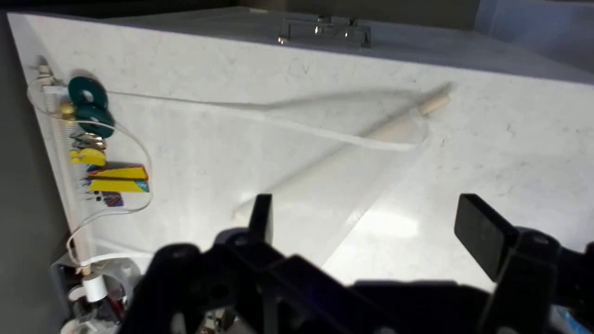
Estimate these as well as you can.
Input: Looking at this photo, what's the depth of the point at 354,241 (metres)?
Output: Its depth is about 0.507 m.
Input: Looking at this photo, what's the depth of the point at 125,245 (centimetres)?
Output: The camera is 61.0 cm from the point at 125,245.
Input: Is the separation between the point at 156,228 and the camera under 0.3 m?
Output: no
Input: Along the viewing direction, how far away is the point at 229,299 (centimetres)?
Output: I'd estimate 11.6 cm.
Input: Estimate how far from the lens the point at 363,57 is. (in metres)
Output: It's roughly 0.386 m from the lens.
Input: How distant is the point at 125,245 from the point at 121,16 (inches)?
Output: Roughly 17.3 in in a straight line.
